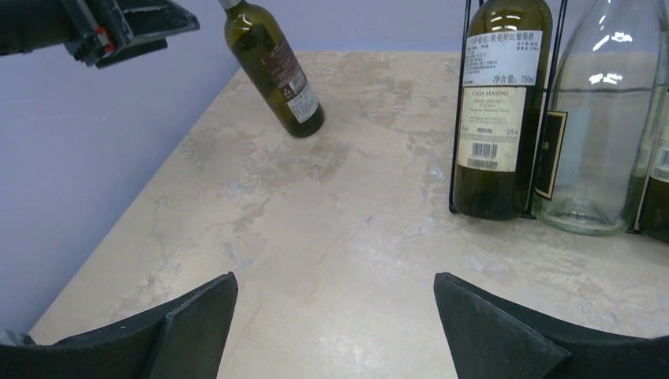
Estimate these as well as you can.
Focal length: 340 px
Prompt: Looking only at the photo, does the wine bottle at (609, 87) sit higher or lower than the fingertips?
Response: higher

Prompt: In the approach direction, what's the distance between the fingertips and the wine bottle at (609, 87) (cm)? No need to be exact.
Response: 18

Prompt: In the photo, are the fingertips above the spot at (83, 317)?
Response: yes

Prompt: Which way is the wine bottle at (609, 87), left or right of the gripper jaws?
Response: right

